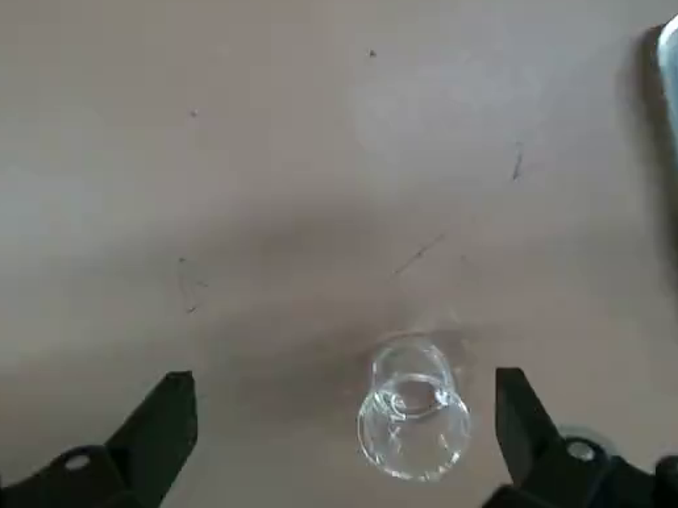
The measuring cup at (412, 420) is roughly 6 centimeters across.
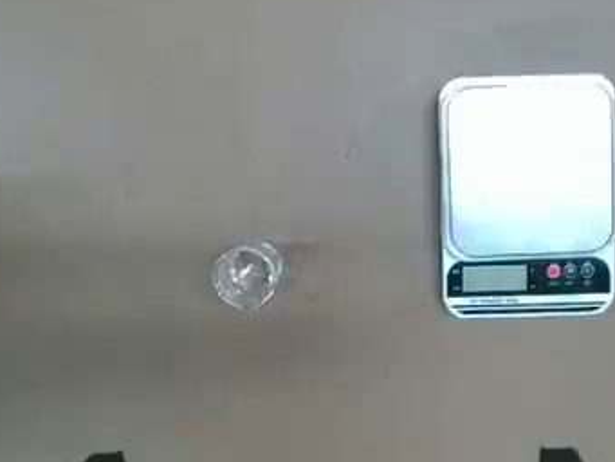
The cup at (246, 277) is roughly 6 centimeters across.
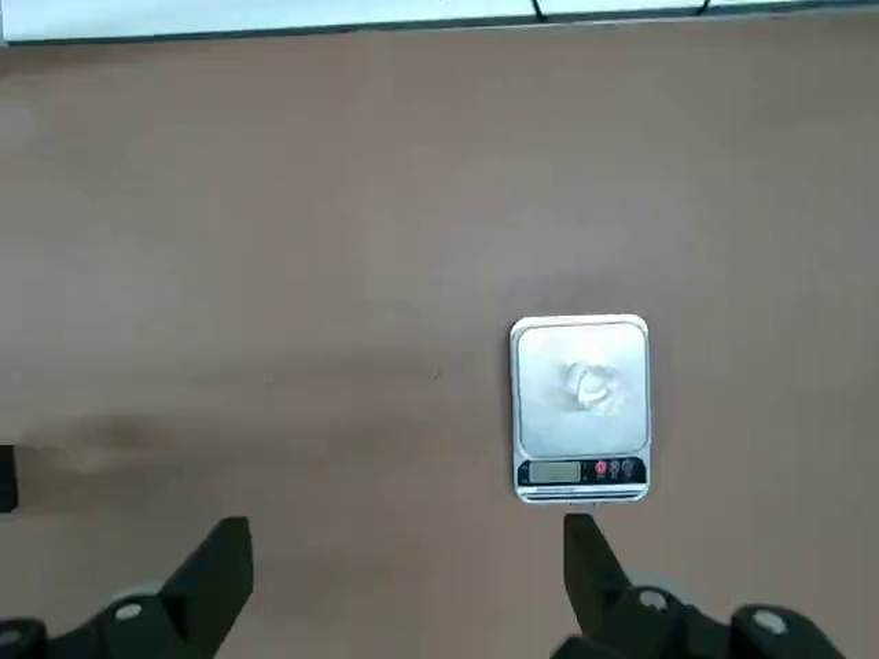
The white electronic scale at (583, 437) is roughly 15 centimeters across.
